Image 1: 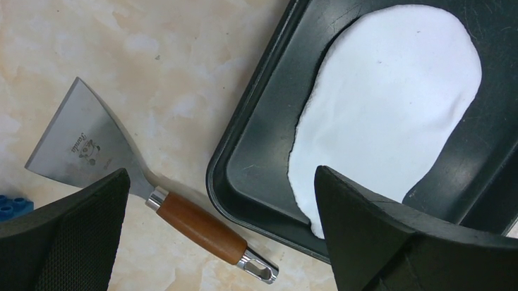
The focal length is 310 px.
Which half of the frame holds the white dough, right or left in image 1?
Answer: right
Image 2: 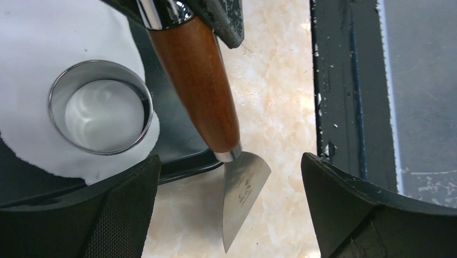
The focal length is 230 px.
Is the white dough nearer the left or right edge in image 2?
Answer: left
